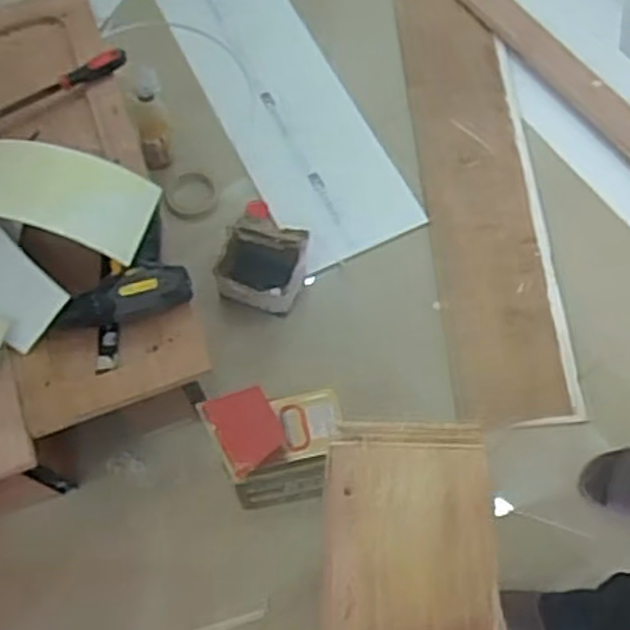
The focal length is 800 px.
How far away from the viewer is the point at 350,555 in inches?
23.17

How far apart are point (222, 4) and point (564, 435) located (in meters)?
1.065

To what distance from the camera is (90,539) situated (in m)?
1.240

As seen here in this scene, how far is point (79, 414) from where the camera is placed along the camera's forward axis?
1.011m

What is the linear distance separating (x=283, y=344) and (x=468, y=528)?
762 millimetres

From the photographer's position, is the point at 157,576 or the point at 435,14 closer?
the point at 157,576

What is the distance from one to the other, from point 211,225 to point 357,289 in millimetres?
294

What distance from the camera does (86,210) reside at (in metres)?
1.036

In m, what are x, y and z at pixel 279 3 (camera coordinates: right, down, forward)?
(-0.072, -0.639, 1.653)

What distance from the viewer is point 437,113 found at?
1.484 metres

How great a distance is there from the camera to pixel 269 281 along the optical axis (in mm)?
1368

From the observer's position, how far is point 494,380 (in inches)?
51.69

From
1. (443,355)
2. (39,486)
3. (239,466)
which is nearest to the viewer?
(239,466)

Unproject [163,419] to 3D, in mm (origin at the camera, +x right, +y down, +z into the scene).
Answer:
(-231, 159, 1222)

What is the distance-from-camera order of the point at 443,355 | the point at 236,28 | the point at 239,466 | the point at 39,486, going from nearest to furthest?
the point at 239,466 < the point at 39,486 < the point at 443,355 < the point at 236,28

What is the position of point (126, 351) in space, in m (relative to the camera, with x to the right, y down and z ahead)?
(-0.245, 0.048, 1.051)

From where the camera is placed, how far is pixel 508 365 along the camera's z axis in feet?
4.344

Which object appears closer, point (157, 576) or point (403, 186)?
point (157, 576)

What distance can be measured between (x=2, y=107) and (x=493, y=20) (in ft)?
3.123

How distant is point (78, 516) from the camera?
123.6cm

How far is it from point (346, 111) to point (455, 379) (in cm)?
57.8

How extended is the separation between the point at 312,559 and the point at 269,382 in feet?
0.953

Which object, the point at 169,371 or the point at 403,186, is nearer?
the point at 169,371
